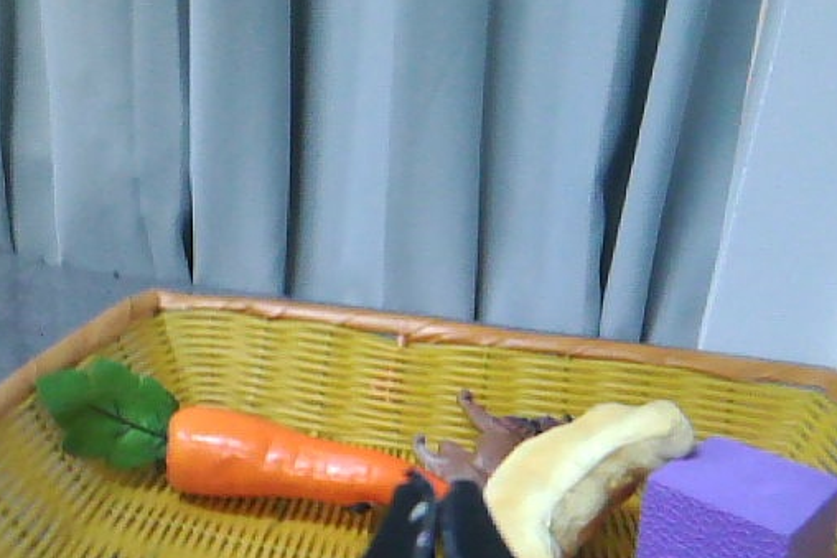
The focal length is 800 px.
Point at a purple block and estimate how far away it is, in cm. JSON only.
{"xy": [735, 553], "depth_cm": 30.9}
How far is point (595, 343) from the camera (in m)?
0.450
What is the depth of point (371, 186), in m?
0.643
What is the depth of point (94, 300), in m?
0.614
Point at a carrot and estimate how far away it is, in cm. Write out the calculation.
Location: (223, 451)
Endpoints: (166, 447), (415, 470)
Size in the image = √((415 - 166)² + (470 - 447)²) = 250 px
Real size ≈ 11.5 cm
Depth = focal length · real size / size in the image = 800 · 11.5 / 250 = 36.8 cm
